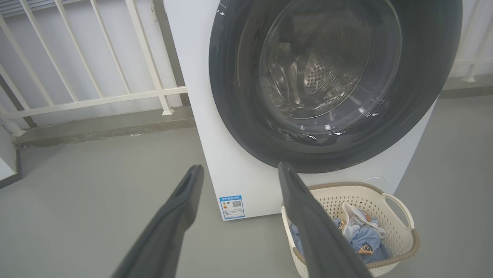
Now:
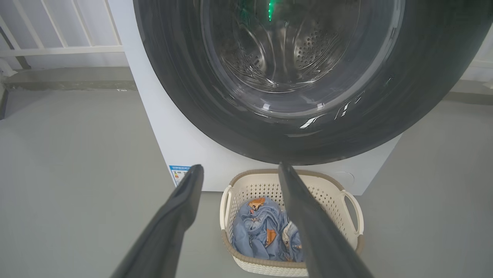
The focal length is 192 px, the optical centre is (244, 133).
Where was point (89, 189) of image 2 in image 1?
[132, 238]
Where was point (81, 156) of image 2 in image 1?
[112, 206]
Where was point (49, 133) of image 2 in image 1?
[71, 189]
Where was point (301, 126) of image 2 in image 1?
[342, 142]
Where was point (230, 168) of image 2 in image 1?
[275, 191]
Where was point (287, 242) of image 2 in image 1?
hidden
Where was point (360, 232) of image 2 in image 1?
[412, 227]
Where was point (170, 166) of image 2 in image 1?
[220, 198]
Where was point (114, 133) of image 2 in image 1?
[139, 178]
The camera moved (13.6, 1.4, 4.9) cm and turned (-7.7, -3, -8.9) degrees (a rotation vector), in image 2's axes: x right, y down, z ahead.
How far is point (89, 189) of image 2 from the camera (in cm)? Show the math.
In image 1: (132, 238)
Lens distortion: small
With the camera's turn undone = (132, 238) rotated by (7.7, 3, 8.9) degrees = (139, 188)
Disparity in x = 139 - 89 = 50 px
Pixels from centre = 139 - 244 = -105 px
Depth = (focal length · move right - pixels from centre · move ahead) / disparity = (192 · 13.6 - (-105) · 4.9) / 50 = (2611.2 - (-514.5)) / 50 = 3125.7 / 50 = 62.5 cm
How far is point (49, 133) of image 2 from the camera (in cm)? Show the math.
In image 1: (71, 189)
Lens distortion: too large to triangulate
Estimated depth ≈ 82.0 cm
